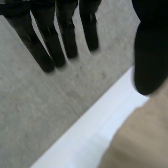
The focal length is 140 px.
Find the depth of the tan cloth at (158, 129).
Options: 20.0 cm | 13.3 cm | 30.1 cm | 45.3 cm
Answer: 30.1 cm
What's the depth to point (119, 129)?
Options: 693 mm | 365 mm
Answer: 365 mm
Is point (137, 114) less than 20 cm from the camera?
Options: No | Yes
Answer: No
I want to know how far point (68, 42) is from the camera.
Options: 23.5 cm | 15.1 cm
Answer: 15.1 cm
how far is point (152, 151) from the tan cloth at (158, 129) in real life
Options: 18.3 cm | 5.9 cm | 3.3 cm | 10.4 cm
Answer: 5.9 cm
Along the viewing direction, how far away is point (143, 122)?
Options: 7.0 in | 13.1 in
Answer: 13.1 in
